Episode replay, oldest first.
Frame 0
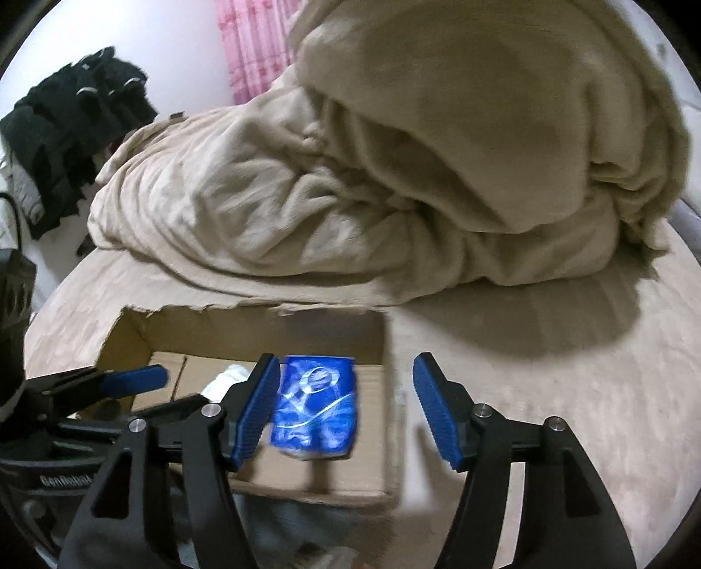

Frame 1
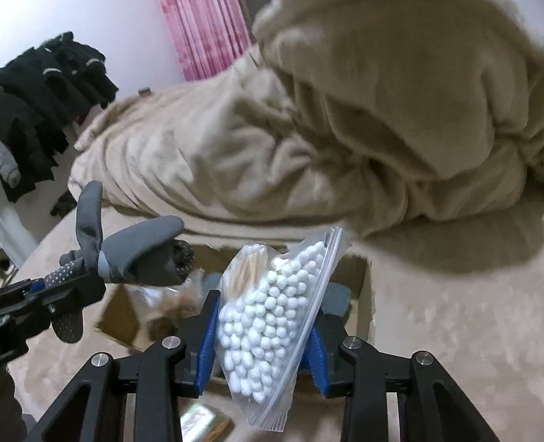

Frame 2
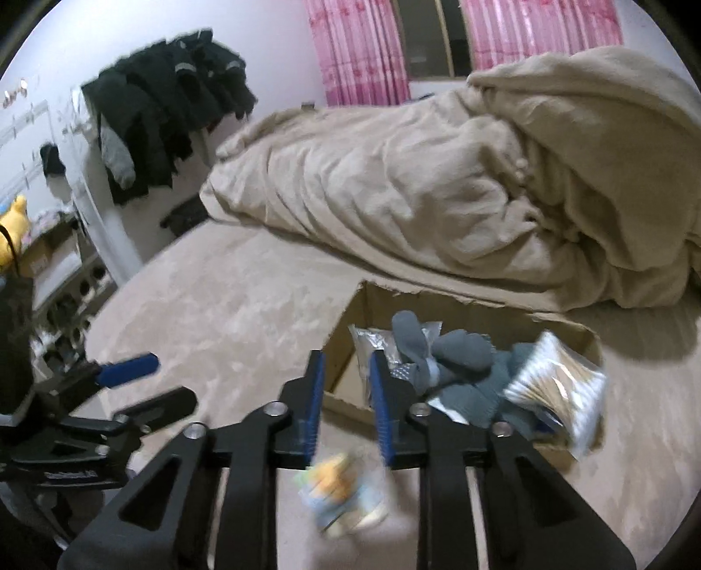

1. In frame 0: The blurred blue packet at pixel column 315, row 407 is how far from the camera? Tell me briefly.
About 17.5 centimeters.
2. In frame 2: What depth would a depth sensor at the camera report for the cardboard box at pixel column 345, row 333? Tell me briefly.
That's 26.0 centimeters.
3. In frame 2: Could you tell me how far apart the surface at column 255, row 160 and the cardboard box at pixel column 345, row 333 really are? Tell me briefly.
Looks like 48.6 centimeters.
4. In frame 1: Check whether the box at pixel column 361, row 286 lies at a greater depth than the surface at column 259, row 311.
yep
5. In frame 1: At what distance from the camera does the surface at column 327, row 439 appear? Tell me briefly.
The surface at column 327, row 439 sits about 13.9 centimeters away.
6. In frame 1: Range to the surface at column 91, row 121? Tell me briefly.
Somewhere near 134.4 centimeters.
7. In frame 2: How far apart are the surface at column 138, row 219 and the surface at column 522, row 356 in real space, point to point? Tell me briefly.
194.2 centimeters or so.
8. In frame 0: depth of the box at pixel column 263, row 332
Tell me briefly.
Close to 20.3 centimeters.
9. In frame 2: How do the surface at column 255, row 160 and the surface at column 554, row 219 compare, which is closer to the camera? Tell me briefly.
The surface at column 554, row 219, by the look of it.
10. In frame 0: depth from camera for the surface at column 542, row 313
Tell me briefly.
Estimated at 23.7 centimeters.
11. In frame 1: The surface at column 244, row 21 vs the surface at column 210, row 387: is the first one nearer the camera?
nope
